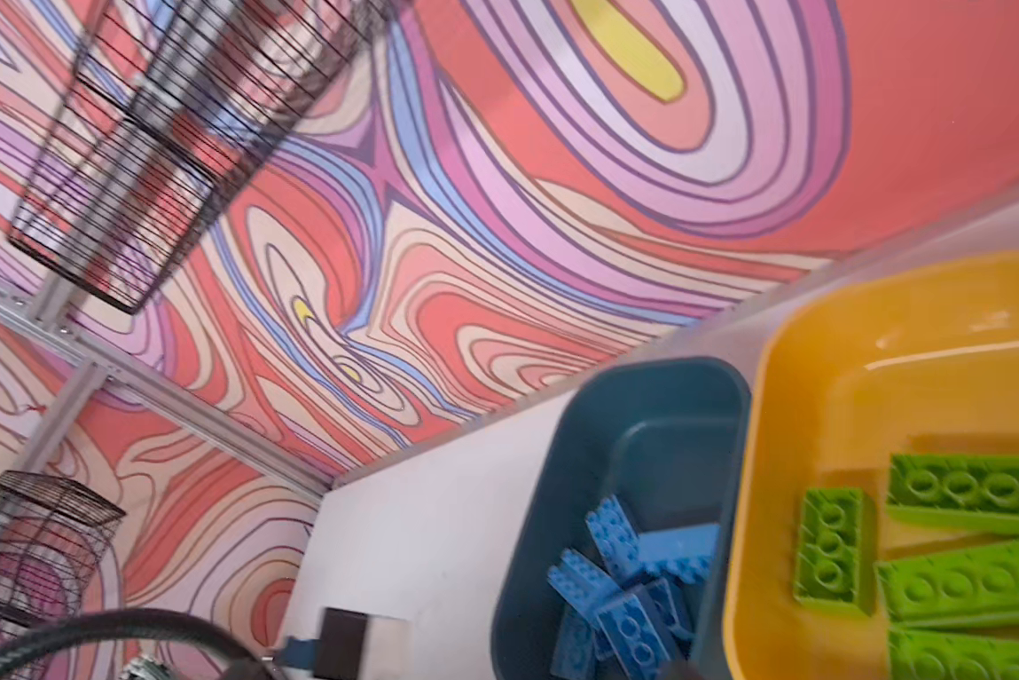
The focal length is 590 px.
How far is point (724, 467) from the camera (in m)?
0.437
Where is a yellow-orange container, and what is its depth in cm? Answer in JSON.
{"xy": [978, 357], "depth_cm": 34.7}
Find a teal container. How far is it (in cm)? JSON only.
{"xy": [647, 441], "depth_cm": 50.5}
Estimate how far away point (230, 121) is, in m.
0.531
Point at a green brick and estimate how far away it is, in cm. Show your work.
Position in the image: (984, 494)
Edge pixels: (966, 529), (969, 455)
Span in the image = √((969 - 966)² + (529 - 455)²) = 74 px
Actual span ≈ 3.7 cm
Depth = focal length · actual span / span in the image = 590 · 3.7 / 74 = 29.5 cm
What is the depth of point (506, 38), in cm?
42.8
